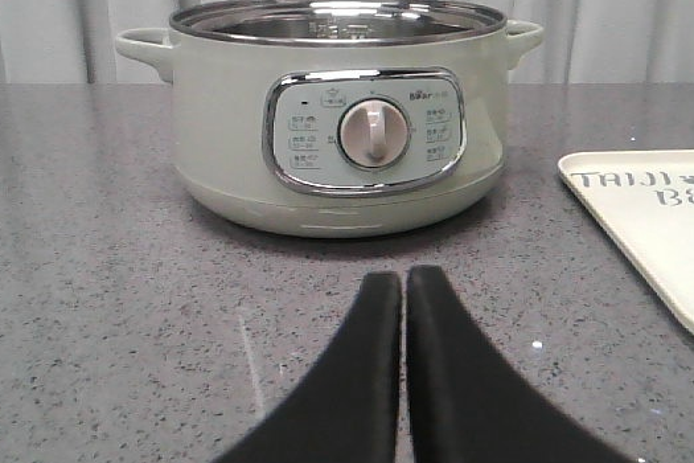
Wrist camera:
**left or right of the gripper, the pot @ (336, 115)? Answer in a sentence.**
Compared with the jaws, the pot @ (336, 115) is off to the left.

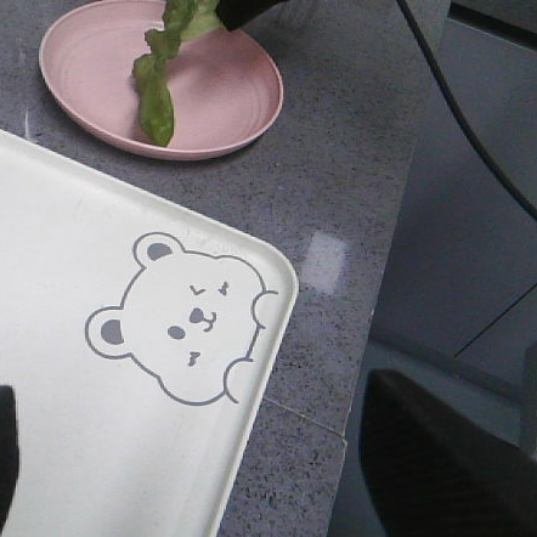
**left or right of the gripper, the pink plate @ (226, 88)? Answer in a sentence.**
Compared with the jaws, the pink plate @ (226, 88) is off to the right.

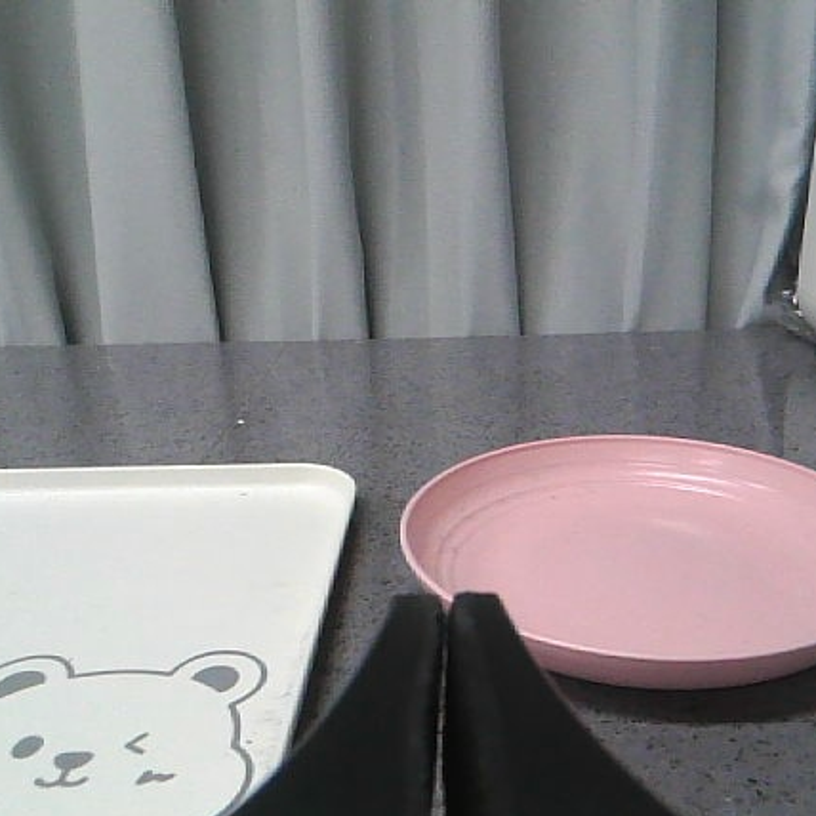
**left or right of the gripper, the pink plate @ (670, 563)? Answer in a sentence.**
Compared with the jaws, the pink plate @ (670, 563) is off to the right.

